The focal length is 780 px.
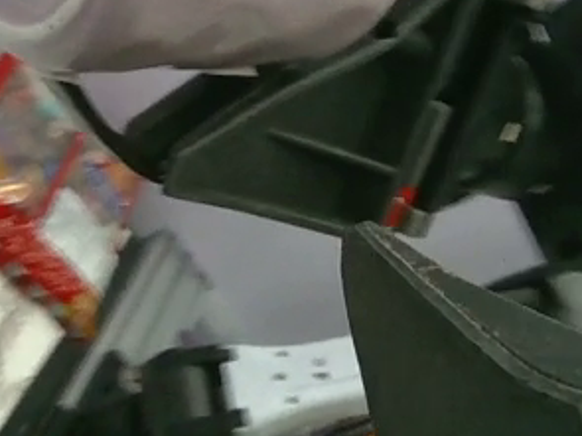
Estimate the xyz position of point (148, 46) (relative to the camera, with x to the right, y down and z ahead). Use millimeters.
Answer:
(-30, -36, 158)

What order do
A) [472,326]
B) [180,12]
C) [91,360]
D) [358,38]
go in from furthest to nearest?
[91,360] → [358,38] → [180,12] → [472,326]

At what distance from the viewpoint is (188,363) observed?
56.5 centimetres

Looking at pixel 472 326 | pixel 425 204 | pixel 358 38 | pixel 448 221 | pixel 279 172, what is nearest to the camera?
pixel 472 326

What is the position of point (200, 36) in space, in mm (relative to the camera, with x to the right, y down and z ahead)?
(-20, -39, 165)

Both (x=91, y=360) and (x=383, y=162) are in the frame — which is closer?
(x=383, y=162)

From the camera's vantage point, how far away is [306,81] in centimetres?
22.0

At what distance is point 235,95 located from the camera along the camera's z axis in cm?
22.1

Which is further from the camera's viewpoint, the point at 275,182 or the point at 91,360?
the point at 91,360

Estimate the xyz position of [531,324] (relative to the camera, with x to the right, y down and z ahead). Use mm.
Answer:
(28, 13, 101)

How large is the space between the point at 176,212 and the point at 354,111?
2.161ft

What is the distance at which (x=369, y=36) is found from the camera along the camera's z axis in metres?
0.228

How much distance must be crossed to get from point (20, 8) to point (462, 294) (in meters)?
0.111

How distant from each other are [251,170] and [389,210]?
52mm

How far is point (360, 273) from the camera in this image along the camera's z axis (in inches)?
5.70

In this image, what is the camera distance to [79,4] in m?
0.144

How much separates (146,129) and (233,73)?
0.095 ft

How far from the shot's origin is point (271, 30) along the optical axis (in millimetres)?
178

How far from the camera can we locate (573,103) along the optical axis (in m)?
0.312

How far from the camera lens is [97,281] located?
0.684 metres

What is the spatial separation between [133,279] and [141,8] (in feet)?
2.204

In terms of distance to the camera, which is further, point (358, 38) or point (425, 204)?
point (425, 204)

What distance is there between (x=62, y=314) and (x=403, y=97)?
0.489m
